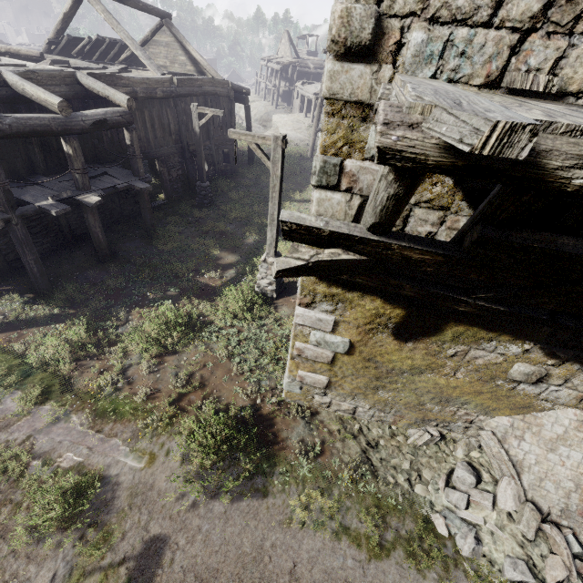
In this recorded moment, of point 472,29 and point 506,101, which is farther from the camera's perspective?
point 472,29

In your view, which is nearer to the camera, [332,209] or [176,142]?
[332,209]

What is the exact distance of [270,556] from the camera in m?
4.73

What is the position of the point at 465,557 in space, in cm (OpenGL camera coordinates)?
(287, -438, -479)

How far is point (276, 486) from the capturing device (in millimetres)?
5547

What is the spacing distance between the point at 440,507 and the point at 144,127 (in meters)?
17.2

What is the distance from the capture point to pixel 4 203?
8.09 m

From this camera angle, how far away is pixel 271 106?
4300 cm

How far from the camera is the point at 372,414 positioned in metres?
6.53

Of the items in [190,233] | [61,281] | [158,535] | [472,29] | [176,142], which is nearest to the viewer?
[472,29]

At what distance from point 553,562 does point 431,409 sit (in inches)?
103

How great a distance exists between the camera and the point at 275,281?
32.1 ft

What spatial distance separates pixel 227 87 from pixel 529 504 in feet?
71.5

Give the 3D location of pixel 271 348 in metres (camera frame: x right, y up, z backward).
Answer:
(-0.55, -1.59, -8.16)

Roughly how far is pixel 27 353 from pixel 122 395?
347 centimetres

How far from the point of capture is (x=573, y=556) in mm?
4664

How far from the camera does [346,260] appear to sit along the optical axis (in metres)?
3.09

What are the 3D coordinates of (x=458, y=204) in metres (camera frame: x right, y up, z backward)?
(1.99, 1.03, -3.47)

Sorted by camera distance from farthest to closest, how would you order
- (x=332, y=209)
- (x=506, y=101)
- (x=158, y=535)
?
(x=158, y=535)
(x=332, y=209)
(x=506, y=101)

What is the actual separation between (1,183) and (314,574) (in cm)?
1148

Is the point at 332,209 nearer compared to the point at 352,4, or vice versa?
the point at 352,4

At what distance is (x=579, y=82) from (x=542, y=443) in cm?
559

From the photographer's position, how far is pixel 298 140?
99.2 ft
